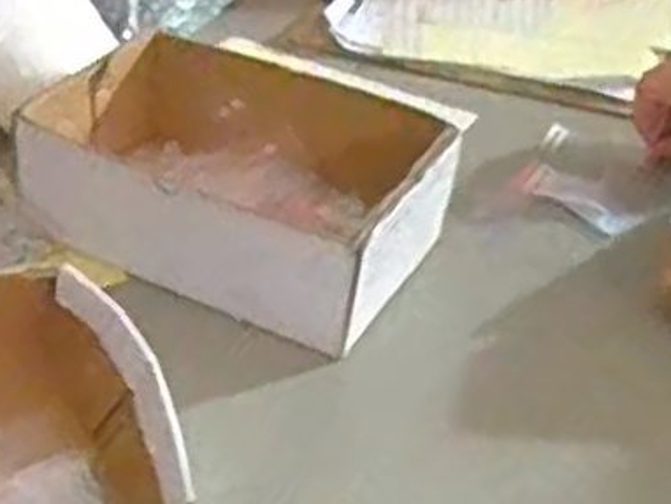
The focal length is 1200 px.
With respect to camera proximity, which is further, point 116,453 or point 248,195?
point 248,195

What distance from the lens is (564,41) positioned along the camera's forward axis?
3.851ft

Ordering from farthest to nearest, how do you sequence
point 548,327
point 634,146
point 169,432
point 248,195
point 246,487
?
point 634,146
point 248,195
point 548,327
point 246,487
point 169,432

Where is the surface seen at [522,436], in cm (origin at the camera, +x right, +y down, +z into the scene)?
(10.7, 10.7, 70.2)

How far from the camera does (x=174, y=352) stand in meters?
0.773

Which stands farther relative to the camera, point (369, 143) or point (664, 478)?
point (369, 143)

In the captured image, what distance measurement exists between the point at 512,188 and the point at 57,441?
44.6 cm

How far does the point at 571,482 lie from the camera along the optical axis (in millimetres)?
674

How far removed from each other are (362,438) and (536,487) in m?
0.099

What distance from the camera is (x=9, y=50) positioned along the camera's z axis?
2.897ft

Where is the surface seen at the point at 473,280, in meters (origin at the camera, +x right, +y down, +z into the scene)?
(0.093, 0.019, 0.823)

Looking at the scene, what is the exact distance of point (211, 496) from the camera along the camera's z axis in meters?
0.623

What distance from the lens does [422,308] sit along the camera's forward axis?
2.617 feet

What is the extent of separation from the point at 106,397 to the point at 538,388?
0.267 metres

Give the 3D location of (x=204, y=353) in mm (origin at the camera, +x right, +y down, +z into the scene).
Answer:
(-84, 66, 769)

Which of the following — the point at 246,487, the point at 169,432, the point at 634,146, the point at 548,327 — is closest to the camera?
the point at 169,432

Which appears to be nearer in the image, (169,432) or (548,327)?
(169,432)

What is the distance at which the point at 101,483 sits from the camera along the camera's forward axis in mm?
614

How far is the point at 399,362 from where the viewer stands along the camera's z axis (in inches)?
29.56

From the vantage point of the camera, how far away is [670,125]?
3.245ft

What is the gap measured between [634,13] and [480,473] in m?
0.683

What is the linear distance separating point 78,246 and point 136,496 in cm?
25.2
